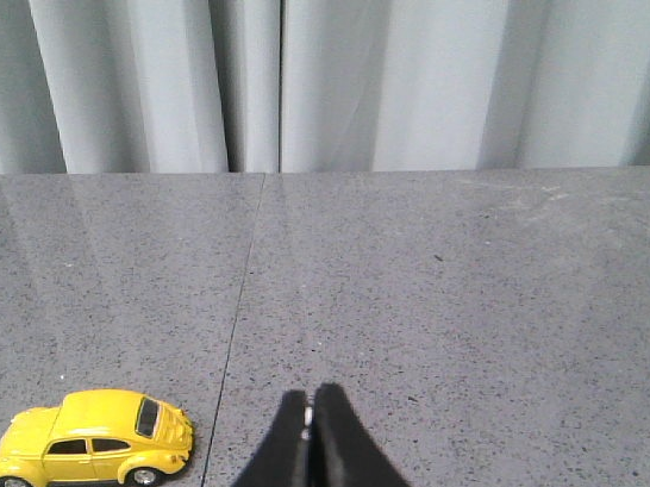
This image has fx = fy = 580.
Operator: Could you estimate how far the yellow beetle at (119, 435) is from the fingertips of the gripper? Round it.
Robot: 22 cm
